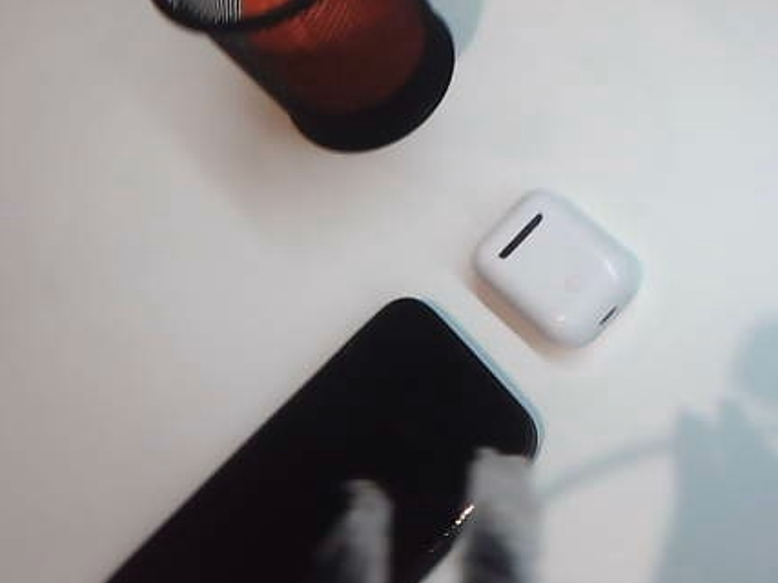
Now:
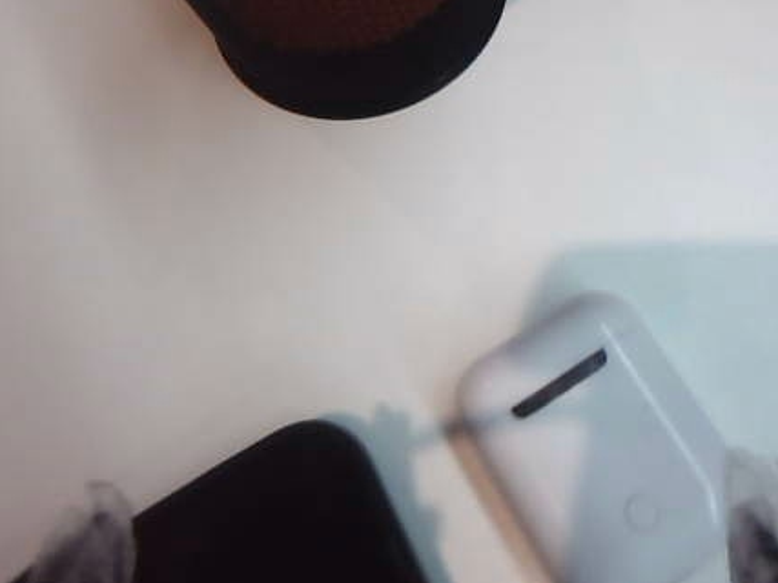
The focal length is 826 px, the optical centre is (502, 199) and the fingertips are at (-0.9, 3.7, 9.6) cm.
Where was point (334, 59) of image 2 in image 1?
[361, 111]
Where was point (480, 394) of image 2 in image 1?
[481, 256]
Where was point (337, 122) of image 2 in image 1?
[372, 150]
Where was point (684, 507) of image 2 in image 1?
[594, 273]
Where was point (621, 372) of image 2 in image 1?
[551, 221]
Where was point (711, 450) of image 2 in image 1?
[605, 244]
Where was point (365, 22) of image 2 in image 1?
[374, 87]
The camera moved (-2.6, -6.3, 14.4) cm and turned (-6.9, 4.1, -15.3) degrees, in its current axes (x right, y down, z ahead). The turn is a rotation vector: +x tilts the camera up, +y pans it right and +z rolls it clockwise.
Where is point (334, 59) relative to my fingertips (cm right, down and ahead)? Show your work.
Match in image 1: (361, 111)
Lens distortion: small
With the camera's turn undone = (361, 111) rotated by (6.9, -4.1, 15.3) degrees = (339, -36)
Shift in y = -36 - 59 = -95 px
Pixels from centre = -36 - 199 = -235 px
Depth = (focal length · move down - pixels from centre · move ahead) / shift = (826 · (-6.3) - (-235) · 14.4) / (-95) = (-5203.8 - (-3384)) / (-95) = -1819.8 / (-95) = 19.2 cm
Right of the camera = (x - centre x) · depth / focal length = (334 - 502) · 19.2 / 826 = -3.9 cm
Down from the camera = (y - centre y) · depth / focal length = (59 - 199) · 19.2 / 826 = -3.3 cm
Offset = (right, down, depth) - fingertips = (-3.9, -3.3, 19.2) - (-0.9, 3.7, 9.6) = (-3.0, -7.0, 9.6) cm
If I closed now, would that point be between the fingertips? no
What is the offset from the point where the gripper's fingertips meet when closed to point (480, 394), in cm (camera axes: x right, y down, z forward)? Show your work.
Match in image 1: (481, 256)
Lens distortion: small
With the camera's turn undone = (481, 256) rotated by (6.9, -4.1, 15.3) degrees = (421, 142)
Shift in y = 142 - 394 = -252 px
Pixels from centre = 142 - 199 = -57 px
Depth = (focal length · move down - pixels from centre · move ahead) / shift = (826 · (-6.3) - (-57) · 14.4) / (-252) = (-5203.8 - (-820.8)) / (-252) = -4383 / (-252) = 17.4 cm
Right of the camera = (x - centre x) · depth / focal length = (480 - 502) · 17.4 / 826 = -0.5 cm
Down from the camera = (y - centre y) · depth / focal length = (394 - 199) · 17.4 / 826 = 4.1 cm
Offset = (right, down, depth) - fingertips = (-0.5, 4.1, 17.4) - (-0.9, 3.7, 9.6) = (0.4, 0.4, 7.8) cm
If I closed now, would that point be between the fingertips? no
